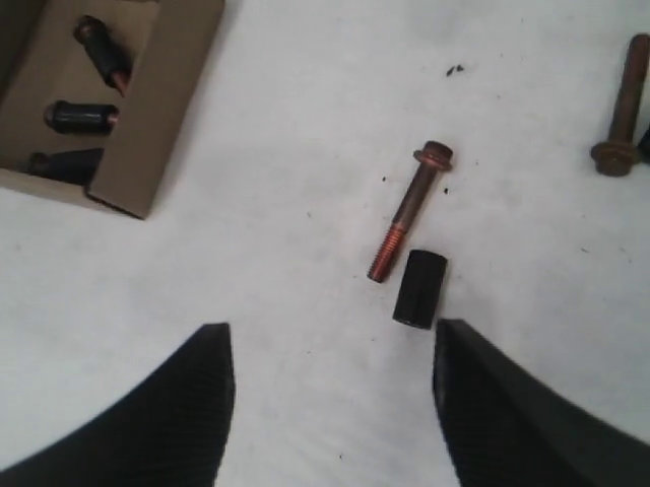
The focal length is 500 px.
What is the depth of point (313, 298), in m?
0.258
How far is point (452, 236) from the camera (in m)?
0.249
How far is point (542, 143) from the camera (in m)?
0.251
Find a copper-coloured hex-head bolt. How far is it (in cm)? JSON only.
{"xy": [434, 157], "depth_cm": 24.6}
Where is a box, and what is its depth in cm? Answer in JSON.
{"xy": [166, 35], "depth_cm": 27.8}
